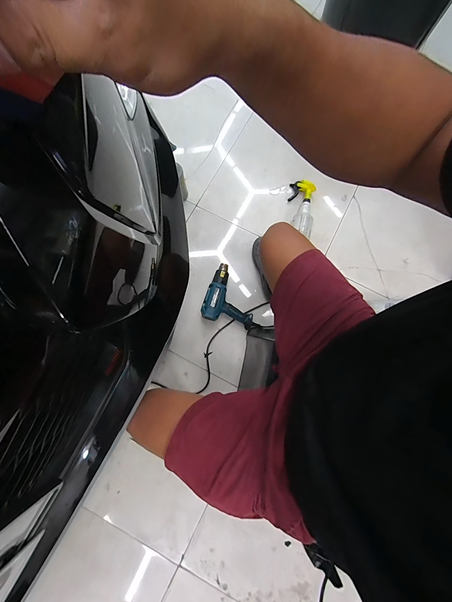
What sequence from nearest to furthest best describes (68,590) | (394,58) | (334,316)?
(394,58)
(334,316)
(68,590)

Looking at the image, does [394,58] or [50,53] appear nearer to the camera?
[50,53]

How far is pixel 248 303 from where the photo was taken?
1.069 m

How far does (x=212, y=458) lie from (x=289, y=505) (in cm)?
13.7

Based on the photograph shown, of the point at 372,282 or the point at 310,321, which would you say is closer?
the point at 310,321

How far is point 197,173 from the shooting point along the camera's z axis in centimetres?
108.6

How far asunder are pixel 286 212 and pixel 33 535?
119.0 cm

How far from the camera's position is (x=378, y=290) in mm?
1057

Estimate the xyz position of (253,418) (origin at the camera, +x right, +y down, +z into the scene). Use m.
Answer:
(0.051, 0.220, 0.485)

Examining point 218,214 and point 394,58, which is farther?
point 218,214

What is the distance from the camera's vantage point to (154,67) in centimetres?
12.1

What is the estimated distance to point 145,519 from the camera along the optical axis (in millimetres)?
891

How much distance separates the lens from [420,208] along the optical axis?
92.4cm

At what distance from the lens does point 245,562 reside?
0.902 m

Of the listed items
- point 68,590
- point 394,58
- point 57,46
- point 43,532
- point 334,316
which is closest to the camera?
point 57,46

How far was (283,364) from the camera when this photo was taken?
1.771 ft

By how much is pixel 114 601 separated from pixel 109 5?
1393mm

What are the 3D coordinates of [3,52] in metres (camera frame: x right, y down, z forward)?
(-0.091, -0.103, 0.107)

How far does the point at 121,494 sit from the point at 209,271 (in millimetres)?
859

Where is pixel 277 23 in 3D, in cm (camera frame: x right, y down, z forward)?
(2.7, -14.6, 13.6)

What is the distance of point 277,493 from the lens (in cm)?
40.5

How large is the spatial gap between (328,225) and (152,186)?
2.967ft

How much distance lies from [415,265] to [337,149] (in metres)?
1.031
